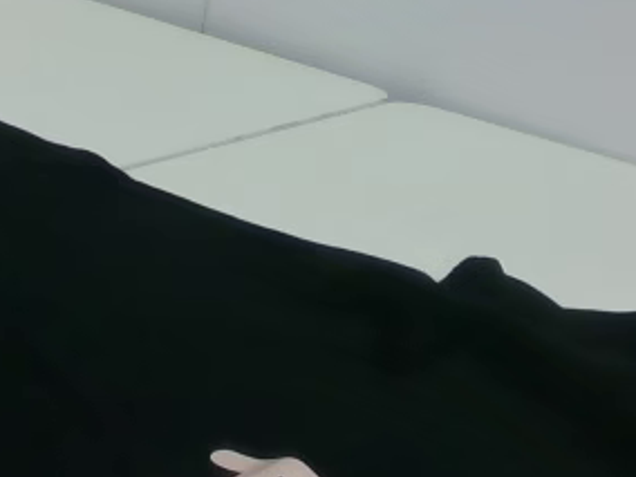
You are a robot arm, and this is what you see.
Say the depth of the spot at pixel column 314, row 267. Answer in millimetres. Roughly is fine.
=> ~577 millimetres
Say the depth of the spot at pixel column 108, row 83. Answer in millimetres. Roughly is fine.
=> ~839 millimetres
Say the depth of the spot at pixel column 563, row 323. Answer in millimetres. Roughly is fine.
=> ~572 millimetres
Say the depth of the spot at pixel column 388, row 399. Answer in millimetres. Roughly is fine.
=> ~480 millimetres
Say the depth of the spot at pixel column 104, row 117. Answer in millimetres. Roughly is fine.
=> ~769 millimetres
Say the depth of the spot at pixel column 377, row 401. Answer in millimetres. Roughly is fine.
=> ~479 millimetres
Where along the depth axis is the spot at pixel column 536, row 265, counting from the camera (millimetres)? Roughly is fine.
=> ~678 millimetres
